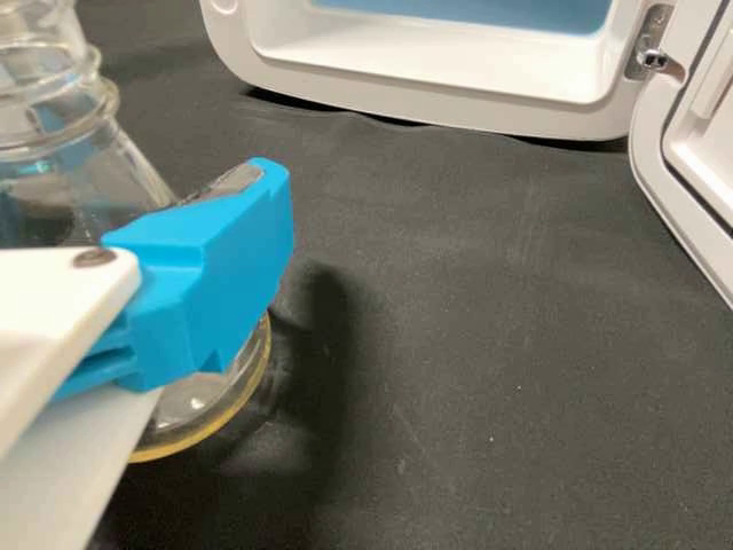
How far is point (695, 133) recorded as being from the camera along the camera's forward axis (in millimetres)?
218

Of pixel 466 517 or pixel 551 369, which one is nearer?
pixel 466 517

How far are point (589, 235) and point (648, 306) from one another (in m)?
0.04

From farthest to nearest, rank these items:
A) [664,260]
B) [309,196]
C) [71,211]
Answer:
[309,196], [664,260], [71,211]

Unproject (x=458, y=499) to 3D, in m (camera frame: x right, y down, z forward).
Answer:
(0.030, 0.070, 0.157)

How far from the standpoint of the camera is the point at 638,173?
253mm

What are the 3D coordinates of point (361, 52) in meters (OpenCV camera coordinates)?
(0.000, -0.141, 0.317)

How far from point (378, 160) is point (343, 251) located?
7.6 centimetres

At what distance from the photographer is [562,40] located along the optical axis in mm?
321

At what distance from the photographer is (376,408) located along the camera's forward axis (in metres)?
0.18

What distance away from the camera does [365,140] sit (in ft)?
0.98

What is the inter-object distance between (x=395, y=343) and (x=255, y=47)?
0.22 metres

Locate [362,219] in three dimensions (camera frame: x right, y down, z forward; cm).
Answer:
(0.0, -2.8, 25.1)

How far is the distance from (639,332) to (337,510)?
0.14 metres

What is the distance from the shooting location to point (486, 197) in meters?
0.26

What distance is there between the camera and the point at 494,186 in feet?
0.87

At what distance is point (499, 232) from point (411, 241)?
0.141 feet

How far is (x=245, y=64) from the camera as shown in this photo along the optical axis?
323mm

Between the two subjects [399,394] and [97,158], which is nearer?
[97,158]

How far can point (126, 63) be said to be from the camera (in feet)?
1.24

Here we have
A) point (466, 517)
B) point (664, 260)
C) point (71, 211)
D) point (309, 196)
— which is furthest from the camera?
point (309, 196)

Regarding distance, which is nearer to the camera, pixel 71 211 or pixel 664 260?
pixel 71 211

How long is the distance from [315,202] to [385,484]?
5.86 inches
